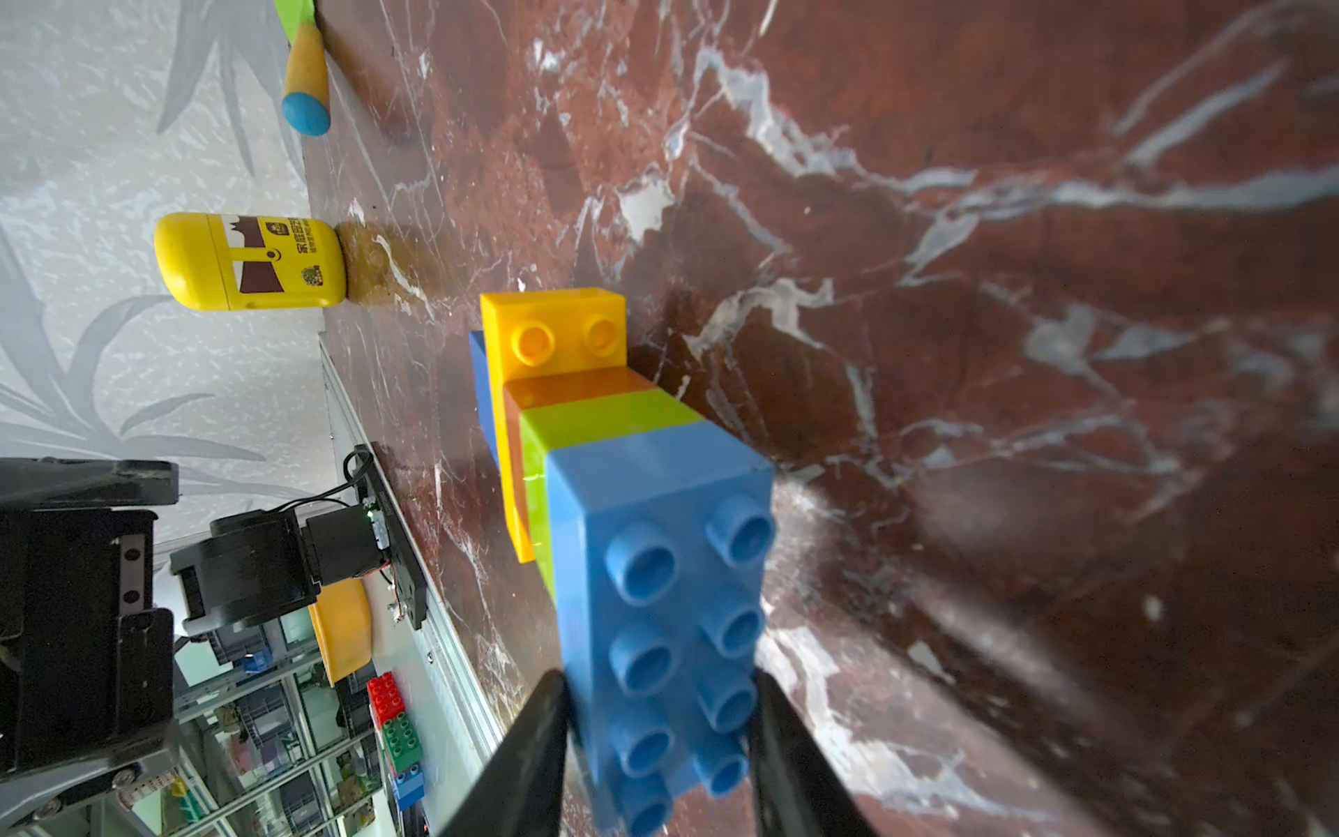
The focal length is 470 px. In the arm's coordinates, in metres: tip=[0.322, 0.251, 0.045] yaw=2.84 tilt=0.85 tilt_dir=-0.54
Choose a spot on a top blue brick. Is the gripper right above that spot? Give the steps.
Top blue brick: at (662, 524)
Going straight down, the gripper lands at: (771, 604)
Gap right in the image ≈ 0.013 m (as if seen from straight overhead; perspective puts the point's pixel left of the landing spot)
Gap up in the image ≈ 0.043 m
Image right, in the arm's axes = (cos(yaw), sin(yaw)) = (cos(2.84), sin(2.84)) = (-0.955, 0.297)
Image up, in the arm's axes = (-sin(yaw), cos(yaw)) = (-0.297, -0.955)
Move = gap right × image right + gap up × image up = 0.013 × (-0.955, 0.297) + 0.043 × (-0.297, -0.955) = (-0.025, -0.037) m
Target = tip + move = (0.322, 0.251) + (-0.025, -0.037) = (0.297, 0.214) m
Length of the move = √((-0.025)² + (-0.037)²) = 0.045 m
Lined up (within 0.02 m)? 0.045 ≥ 0.02, so no
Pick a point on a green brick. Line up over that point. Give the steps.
Green brick: at (593, 425)
Going straight down, the gripper lands at: (771, 604)
Gap right in the image ≈ -0.011 m
Gap up in the image ≈ 0.050 m
Image right, in the arm's axes = (cos(yaw), sin(yaw)) = (cos(2.84), sin(2.84)) = (-0.955, 0.297)
Image up, in the arm's axes = (-sin(yaw), cos(yaw)) = (-0.297, -0.955)
Move = gap right × image right + gap up × image up = -0.011 × (-0.955, 0.297) + 0.050 × (-0.297, -0.955) = (-0.004, -0.051) m
Target = tip + move = (0.322, 0.251) + (-0.004, -0.051) = (0.318, 0.200) m
Length of the move = √((-0.004)² + (-0.051)²) = 0.051 m
Already lined up (within 0.02 m)? 0.051 ≥ 0.02, so no
